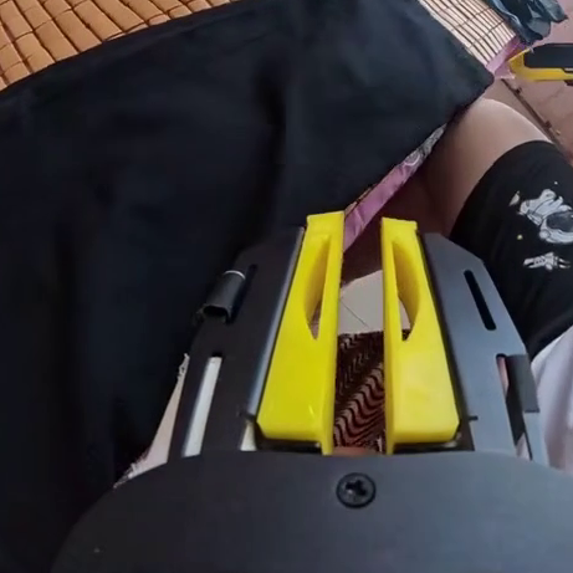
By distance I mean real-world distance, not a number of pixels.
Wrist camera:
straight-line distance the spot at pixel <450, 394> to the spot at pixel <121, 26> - 387 millimeters.
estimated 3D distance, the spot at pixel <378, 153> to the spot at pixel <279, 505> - 293 millimeters.
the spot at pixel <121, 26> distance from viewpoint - 265 millimeters.
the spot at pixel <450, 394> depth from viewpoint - 67 millimeters.
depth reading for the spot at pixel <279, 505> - 52 millimeters.
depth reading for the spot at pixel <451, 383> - 69 millimeters.
